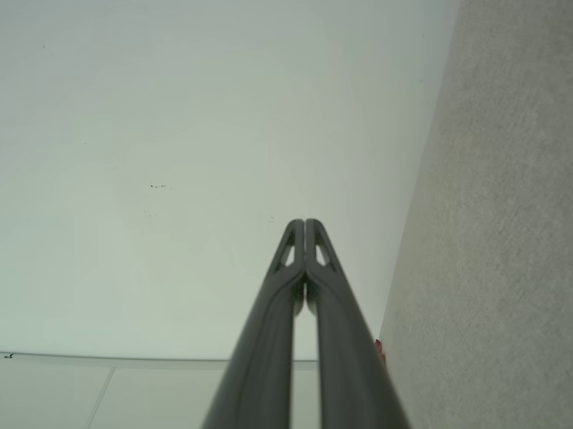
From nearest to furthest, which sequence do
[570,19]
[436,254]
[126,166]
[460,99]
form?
[570,19] < [460,99] < [436,254] < [126,166]

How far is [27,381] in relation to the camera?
80.4cm

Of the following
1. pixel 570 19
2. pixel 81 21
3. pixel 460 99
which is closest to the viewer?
pixel 570 19

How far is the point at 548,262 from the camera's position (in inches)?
5.93

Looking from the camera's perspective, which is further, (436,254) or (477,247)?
(436,254)

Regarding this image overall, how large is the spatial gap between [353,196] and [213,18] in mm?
408

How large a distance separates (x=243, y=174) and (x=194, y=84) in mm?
186

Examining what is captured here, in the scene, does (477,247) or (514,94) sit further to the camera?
(477,247)

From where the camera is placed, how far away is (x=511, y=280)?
0.180m

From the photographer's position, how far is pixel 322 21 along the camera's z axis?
0.458 metres

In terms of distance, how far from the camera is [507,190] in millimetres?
184

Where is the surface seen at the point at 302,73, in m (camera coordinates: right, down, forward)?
(0.028, -0.246, 0.502)

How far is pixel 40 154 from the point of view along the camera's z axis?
1.947 ft

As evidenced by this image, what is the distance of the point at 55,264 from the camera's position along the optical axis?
2.440 feet

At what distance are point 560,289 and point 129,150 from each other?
651 mm

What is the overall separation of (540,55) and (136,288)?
0.861 m

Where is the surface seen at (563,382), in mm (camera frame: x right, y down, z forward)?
(146, 89, 140)

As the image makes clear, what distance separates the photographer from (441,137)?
0.937 feet

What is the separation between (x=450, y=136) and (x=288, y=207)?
0.402m

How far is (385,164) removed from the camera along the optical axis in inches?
22.70

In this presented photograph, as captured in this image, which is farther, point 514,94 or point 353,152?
point 353,152

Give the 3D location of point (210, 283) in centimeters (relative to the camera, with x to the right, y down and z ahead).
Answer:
(-19.0, 17.3, 74.6)

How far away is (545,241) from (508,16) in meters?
0.152
